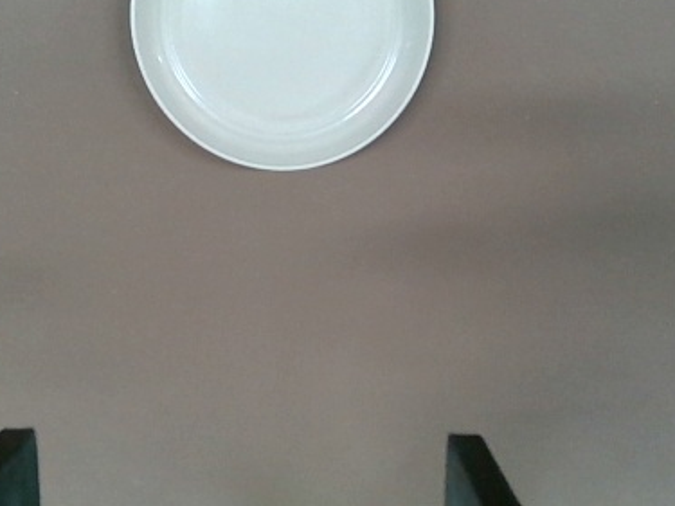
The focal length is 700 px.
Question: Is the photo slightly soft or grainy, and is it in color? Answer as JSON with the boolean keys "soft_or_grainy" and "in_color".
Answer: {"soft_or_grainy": true, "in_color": true}

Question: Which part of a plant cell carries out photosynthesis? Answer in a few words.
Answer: The chloroplasts

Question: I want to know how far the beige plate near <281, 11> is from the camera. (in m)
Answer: 0.459 m.

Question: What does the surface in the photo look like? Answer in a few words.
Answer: A plain, flat, brownish-grey surface

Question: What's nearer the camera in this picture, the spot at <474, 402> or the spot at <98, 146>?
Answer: The spot at <98, 146>.

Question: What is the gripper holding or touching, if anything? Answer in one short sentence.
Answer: The gripper doesn't appear to be holding anything.

